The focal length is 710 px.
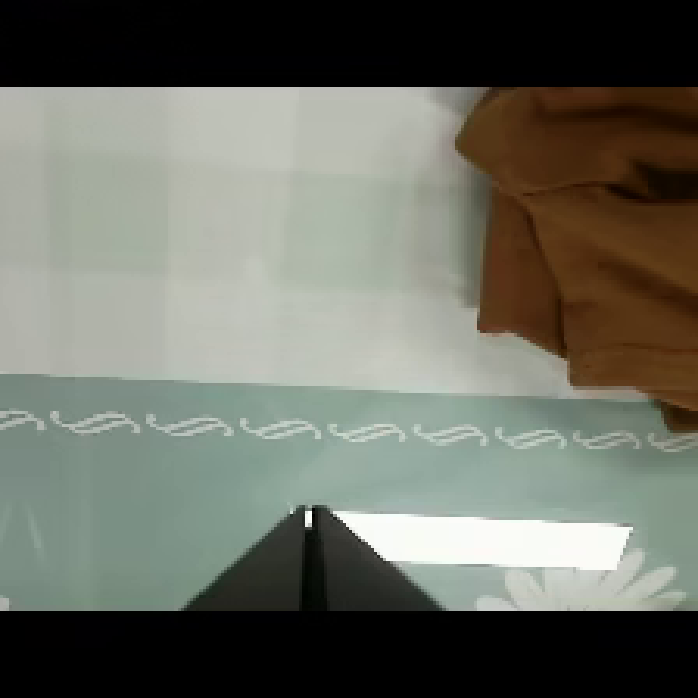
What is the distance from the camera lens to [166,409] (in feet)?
0.947

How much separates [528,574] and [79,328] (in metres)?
0.246

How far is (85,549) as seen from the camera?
31.3 cm

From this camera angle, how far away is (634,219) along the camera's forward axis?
246 mm

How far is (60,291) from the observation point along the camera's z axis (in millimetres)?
261

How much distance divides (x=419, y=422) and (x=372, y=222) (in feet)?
0.301

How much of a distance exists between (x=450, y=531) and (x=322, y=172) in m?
0.180

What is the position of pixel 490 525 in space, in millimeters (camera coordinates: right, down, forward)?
(90, 66, 344)

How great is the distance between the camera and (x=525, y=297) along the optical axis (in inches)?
10.66

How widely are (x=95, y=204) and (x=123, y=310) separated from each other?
4.0 cm

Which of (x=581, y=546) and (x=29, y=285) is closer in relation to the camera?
(x=29, y=285)

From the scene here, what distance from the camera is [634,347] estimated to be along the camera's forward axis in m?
0.268

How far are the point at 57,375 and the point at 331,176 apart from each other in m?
0.128

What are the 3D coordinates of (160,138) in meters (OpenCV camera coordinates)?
(-0.048, -0.085, 0.243)

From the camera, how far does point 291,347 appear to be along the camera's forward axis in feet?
0.937

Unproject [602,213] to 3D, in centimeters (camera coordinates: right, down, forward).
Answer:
(10.3, -6.0, 24.7)

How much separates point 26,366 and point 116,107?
0.101m

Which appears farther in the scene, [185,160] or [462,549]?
[462,549]

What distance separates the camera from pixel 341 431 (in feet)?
1.007

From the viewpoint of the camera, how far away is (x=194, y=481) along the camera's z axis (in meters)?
0.307
